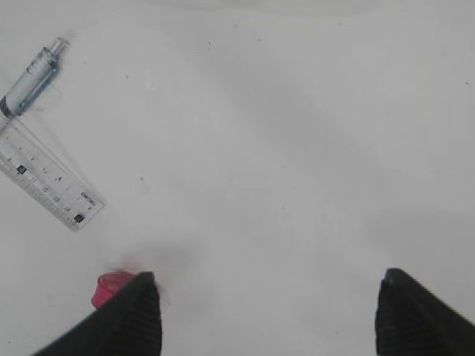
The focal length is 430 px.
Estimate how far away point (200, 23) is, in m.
0.29
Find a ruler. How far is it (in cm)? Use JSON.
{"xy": [29, 165], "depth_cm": 30.2}
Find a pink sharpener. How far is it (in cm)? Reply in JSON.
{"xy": [110, 283], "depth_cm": 29.6}
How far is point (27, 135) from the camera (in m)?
0.30
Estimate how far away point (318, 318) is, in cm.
33.0
